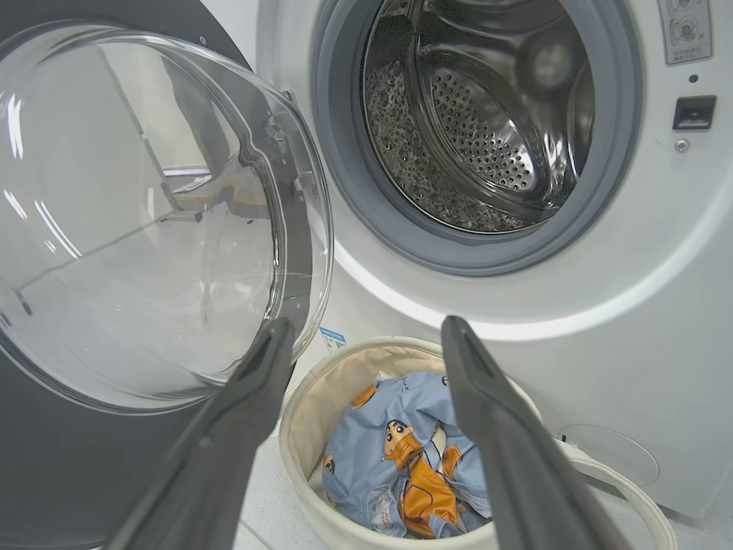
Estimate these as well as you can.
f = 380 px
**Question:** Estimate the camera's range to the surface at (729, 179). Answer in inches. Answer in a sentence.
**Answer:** The surface at (729, 179) lies at roughly 9.4 inches from the camera.

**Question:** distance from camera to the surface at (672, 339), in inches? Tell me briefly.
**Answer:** The depth of the surface at (672, 339) is 12.3 inches.

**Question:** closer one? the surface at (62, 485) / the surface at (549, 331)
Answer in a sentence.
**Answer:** The surface at (62, 485) and the surface at (549, 331) differ in depth, and the closer of them is the surface at (62, 485).

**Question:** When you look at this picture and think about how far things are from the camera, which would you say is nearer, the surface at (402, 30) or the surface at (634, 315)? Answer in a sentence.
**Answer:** Looking at the surface at (402, 30) and the surface at (634, 315), the camera sits closer to the surface at (634, 315).

